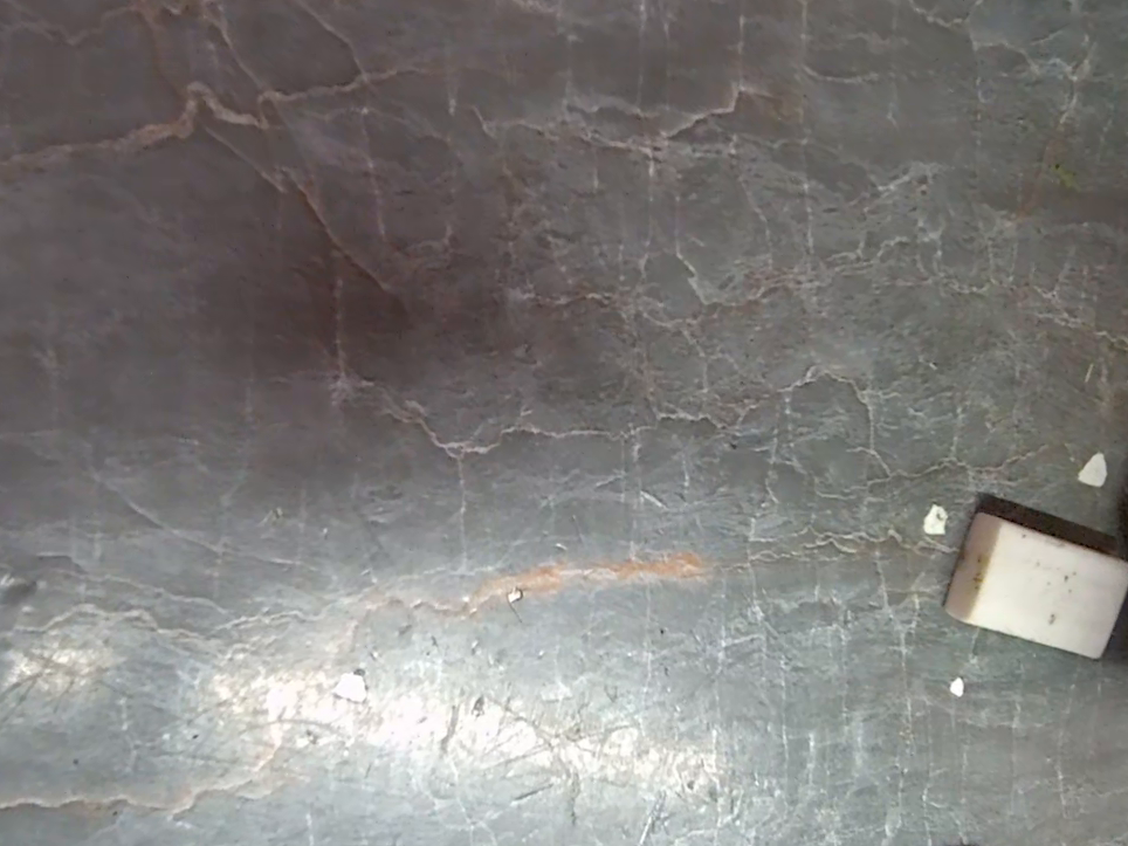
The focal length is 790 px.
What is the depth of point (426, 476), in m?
0.162
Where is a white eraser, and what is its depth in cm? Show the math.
Location: (1034, 585)
Edges: (1021, 637), (1055, 537)
Span in pixels = √((1055 - 1021)² + (637 - 537)²) = 106 px
Actual span ≈ 2.4 cm
Distance = focal length × actual span / span in pixels = 790 × 2.4 / 106 = 17.9 cm
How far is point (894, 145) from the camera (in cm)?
17.6
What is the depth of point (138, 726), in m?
0.156
